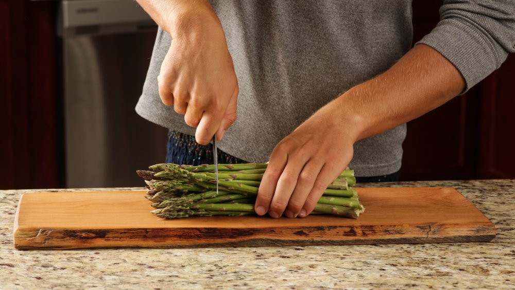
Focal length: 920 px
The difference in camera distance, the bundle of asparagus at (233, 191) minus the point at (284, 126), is -0.180 m.
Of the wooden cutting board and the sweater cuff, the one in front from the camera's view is the wooden cutting board.
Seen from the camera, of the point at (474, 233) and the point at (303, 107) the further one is the point at (303, 107).
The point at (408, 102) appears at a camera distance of 1.192 m.
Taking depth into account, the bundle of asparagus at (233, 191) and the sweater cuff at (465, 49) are 0.360 m apart.
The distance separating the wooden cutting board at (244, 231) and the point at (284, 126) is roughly 0.279 m.
